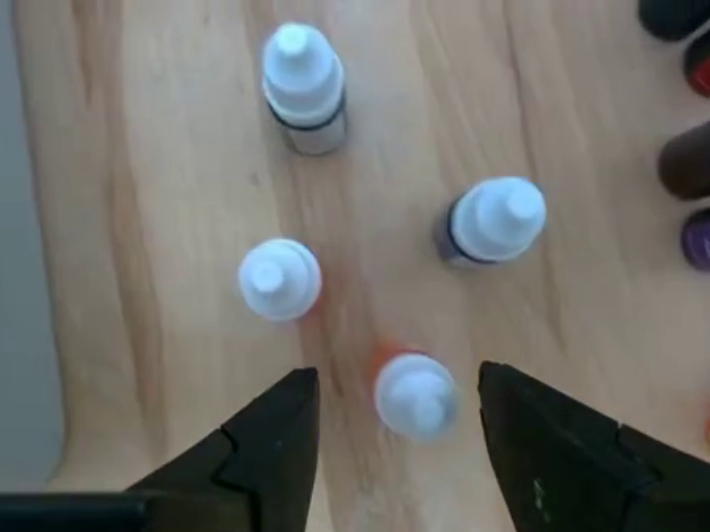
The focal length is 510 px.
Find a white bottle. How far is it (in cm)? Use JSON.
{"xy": [304, 71], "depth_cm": 9.8}
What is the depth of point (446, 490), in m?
0.137
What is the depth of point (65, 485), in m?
0.136
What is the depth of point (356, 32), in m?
0.138
